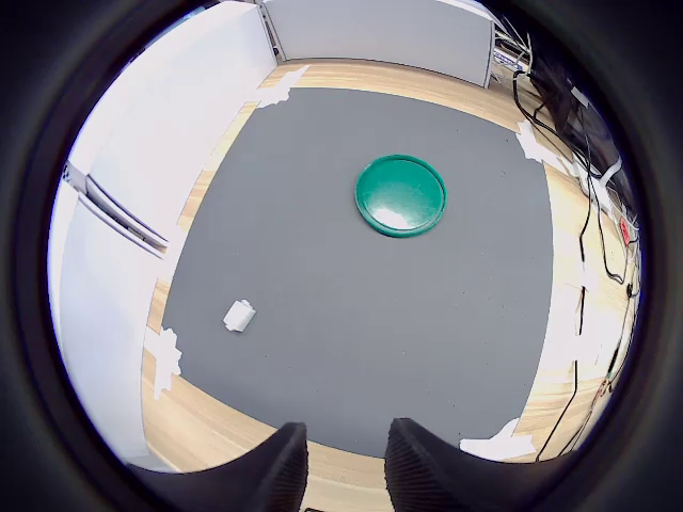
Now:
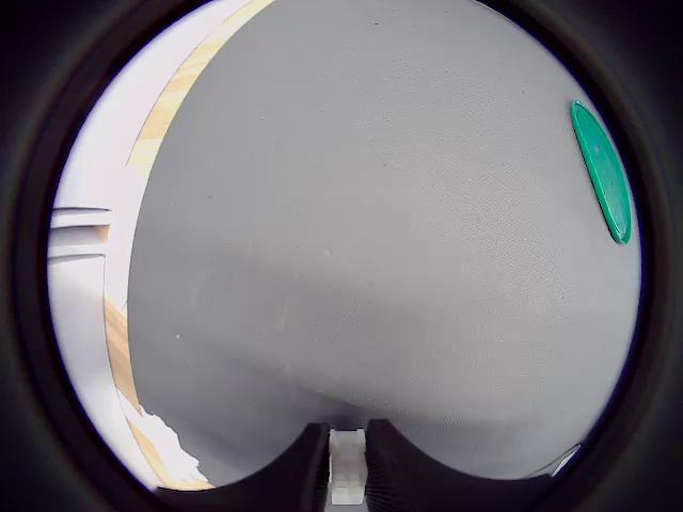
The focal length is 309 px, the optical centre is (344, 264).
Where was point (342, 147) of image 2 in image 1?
[247, 226]
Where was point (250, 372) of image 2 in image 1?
[215, 293]
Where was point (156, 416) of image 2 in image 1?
[169, 331]
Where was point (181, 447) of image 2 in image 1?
[175, 347]
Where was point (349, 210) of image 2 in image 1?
[246, 243]
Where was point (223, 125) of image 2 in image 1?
[216, 217]
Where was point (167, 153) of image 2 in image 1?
[196, 223]
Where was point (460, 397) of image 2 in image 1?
[277, 302]
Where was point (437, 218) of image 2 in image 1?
[268, 243]
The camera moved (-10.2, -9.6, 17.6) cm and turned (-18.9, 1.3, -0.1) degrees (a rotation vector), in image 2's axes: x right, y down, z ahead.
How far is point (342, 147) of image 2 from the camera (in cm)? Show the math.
In image 1: (247, 226)
Lens distortion: too large to triangulate
Depth by eye ≈ 8.1 cm
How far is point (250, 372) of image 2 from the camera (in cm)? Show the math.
In image 1: (215, 293)
Lens distortion: too large to triangulate
Depth by eye ≈ 8.7 cm
